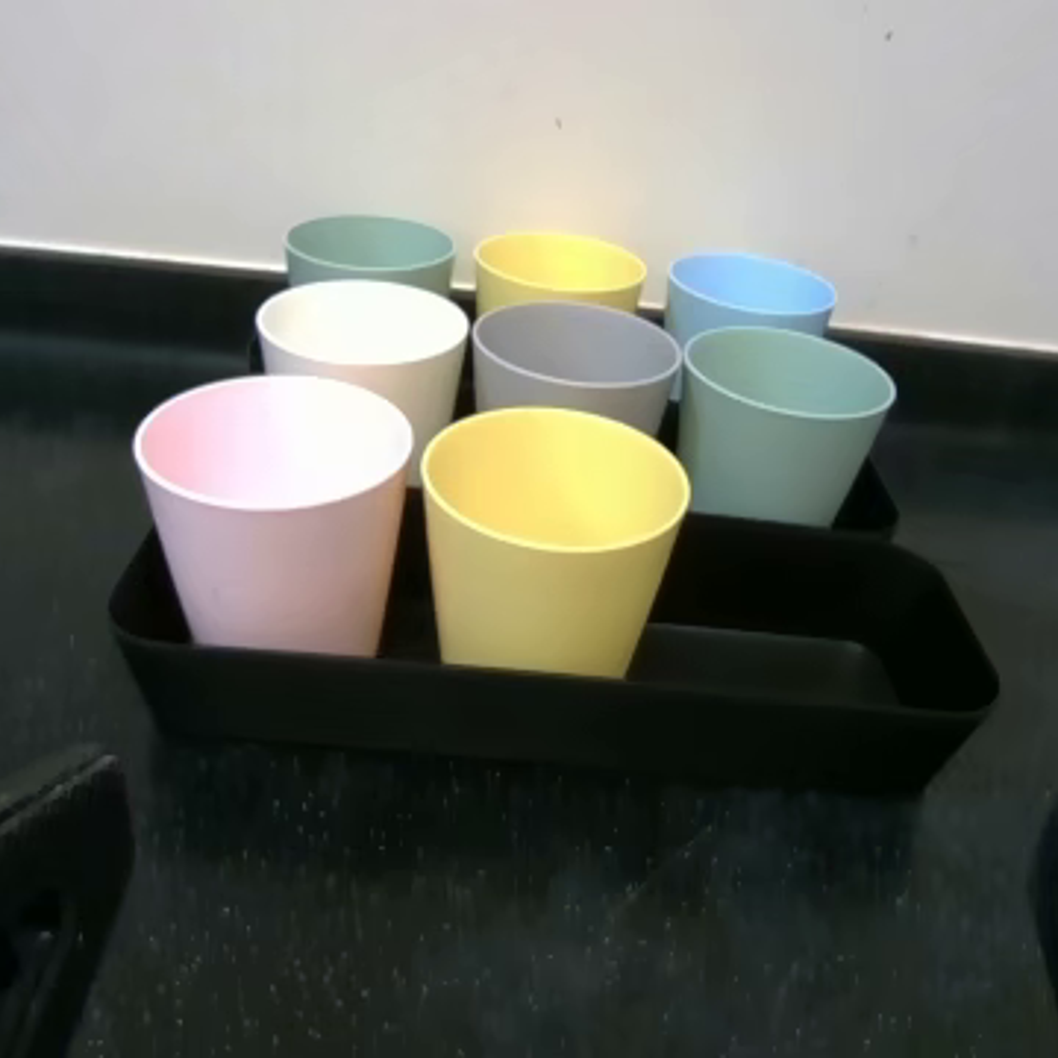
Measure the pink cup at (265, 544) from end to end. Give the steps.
Physical span: about 8.4 cm
Edge pixels: (258, 645), (278, 378)
Span in the image = sqrt((278 - 258)^2 + (645 - 378)^2) = 268 px
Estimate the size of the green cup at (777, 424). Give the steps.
Physical span: about 7.0 cm
Edge pixels: (682, 414), (874, 436)
Span in the image = sqrt((874 - 682)^2 + (436 - 414)^2) = 193 px
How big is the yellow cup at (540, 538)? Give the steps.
Physical span: about 6.8 cm
Edge pixels: (426, 529), (669, 550)
Span in the image = sqrt((669 - 426)^2 + (550 - 529)^2) = 244 px
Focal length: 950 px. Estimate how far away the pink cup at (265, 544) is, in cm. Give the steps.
Depth = focal length * physical span / span in the image = 950 * 8.4 / 268 = 29.8 cm
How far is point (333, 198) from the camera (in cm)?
48.4
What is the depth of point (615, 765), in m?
0.30
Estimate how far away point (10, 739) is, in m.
0.29
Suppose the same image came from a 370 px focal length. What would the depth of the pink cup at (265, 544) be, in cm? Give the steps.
Depth = focal length * physical span / span in the image = 370 * 8.4 / 268 = 11.6 cm
